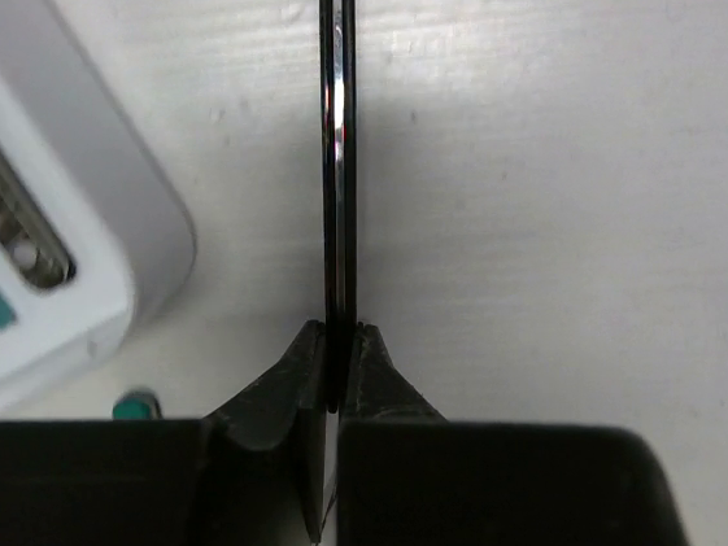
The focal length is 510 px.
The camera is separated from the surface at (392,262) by 6 in.
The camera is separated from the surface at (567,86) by 5 in.
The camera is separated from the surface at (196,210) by 6 in.
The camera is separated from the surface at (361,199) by 6 in.
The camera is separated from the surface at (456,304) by 6 in.
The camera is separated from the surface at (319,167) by 5 in.
